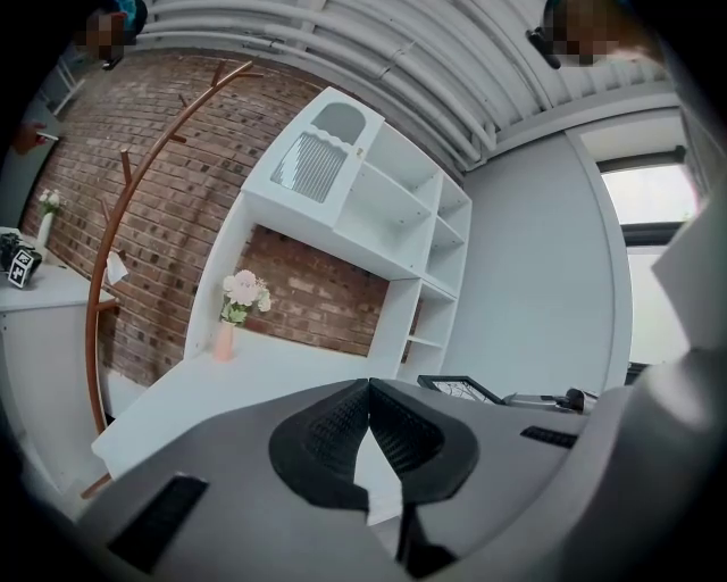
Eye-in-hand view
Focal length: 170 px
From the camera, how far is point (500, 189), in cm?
103.3cm

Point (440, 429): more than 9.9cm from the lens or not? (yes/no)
no

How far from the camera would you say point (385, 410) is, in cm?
8.8cm

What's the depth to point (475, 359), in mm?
911mm

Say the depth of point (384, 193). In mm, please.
694mm

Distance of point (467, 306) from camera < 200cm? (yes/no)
yes

